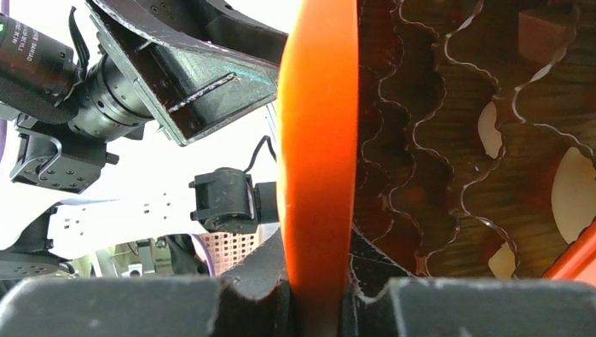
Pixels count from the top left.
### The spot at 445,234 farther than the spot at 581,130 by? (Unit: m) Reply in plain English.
Depth difference is 0.075 meters.

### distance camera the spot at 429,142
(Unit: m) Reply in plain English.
Close to 0.174 meters.

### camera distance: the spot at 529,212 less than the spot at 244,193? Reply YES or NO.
YES

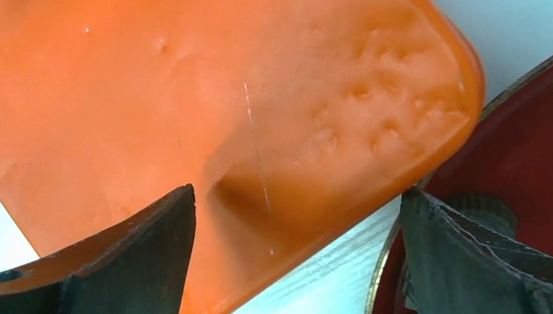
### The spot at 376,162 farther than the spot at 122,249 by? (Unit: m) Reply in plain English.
Depth difference is 0.039 meters.

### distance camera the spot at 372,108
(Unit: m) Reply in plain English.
Close to 0.130 meters.

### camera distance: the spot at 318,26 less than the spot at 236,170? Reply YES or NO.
YES

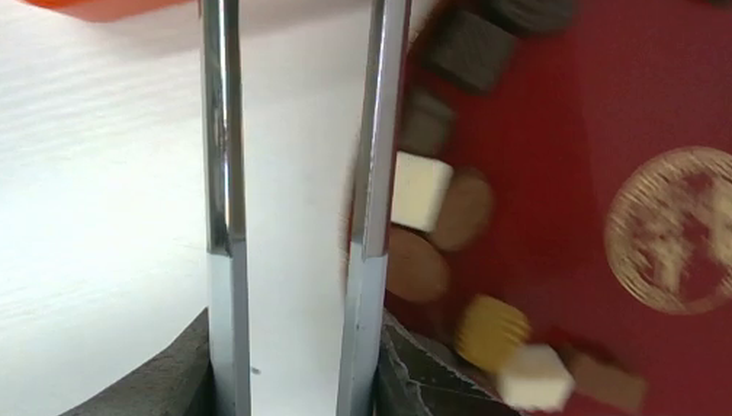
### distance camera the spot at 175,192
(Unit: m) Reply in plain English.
Close to 0.255 meters.

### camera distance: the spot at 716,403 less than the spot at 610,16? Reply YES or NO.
NO

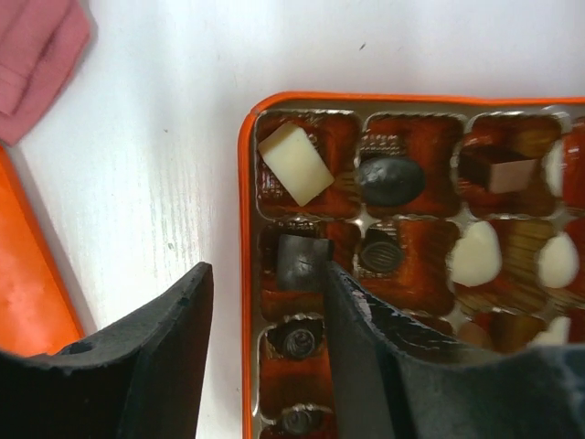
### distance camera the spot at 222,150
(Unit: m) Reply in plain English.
Close to 0.197 meters.

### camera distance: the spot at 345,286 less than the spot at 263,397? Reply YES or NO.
YES

